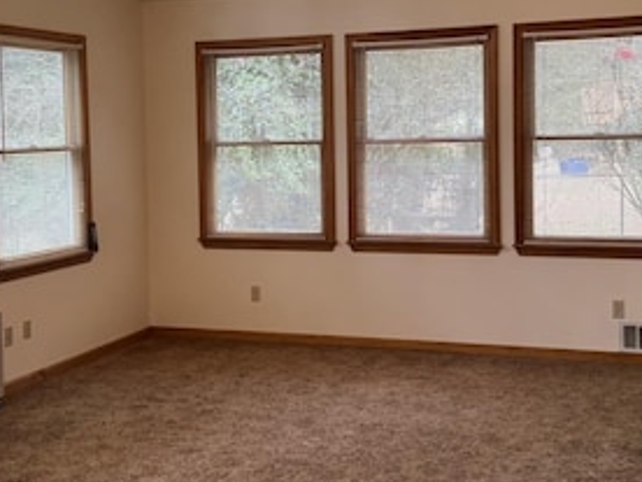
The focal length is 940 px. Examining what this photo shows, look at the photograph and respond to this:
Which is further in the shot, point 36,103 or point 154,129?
point 154,129

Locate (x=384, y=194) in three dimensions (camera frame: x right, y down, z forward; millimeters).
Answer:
(435, -324, 6397)

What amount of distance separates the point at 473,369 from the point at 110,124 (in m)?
2.93

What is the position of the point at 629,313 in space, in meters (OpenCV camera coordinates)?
(1.91, 0.44, 5.91)

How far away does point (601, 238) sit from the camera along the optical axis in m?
5.94

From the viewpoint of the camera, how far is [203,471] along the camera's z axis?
168 inches

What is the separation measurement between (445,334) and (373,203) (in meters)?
0.99

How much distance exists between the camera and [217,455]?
446 centimetres

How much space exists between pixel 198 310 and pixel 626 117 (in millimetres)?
3266

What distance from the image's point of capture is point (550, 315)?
6.08 m

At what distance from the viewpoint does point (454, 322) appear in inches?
248

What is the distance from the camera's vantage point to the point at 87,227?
619 cm

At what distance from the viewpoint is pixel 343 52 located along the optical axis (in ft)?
20.8

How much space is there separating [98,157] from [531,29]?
9.75ft

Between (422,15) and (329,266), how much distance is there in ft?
5.99

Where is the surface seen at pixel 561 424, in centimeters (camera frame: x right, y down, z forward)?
(119, 90, 477)

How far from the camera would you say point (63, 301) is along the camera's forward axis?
6013mm

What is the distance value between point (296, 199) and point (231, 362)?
1.23m

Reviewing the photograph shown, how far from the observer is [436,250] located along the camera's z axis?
246 inches

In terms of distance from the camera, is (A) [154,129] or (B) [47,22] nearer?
(B) [47,22]
